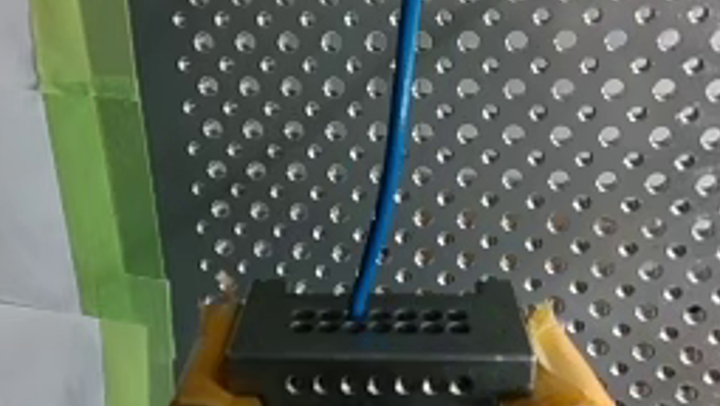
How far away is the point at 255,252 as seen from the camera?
0.416 meters

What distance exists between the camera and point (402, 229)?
0.394 meters

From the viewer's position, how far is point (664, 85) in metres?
0.351

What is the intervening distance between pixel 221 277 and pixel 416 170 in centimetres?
11.6

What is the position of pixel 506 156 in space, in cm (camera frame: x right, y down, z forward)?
(6.4, -2.0, 37.2)

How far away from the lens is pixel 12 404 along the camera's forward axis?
0.490 meters

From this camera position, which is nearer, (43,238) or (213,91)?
(213,91)

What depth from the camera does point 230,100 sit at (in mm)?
392

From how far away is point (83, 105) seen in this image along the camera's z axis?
1.346ft

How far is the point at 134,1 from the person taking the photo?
38.8 centimetres

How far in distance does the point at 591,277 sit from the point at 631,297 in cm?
2.0

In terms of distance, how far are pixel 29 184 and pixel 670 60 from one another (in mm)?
309

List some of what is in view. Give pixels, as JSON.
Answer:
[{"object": "blue cable", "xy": [396, 108]}, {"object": "grey connector", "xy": [382, 334]}]

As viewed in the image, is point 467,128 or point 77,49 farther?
point 77,49

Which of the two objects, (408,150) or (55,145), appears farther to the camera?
(55,145)

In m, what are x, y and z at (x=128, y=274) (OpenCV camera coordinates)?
(-0.119, 0.037, 0.436)

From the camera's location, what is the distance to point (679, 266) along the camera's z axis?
1.215 feet

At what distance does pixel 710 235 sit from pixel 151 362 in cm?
28.4
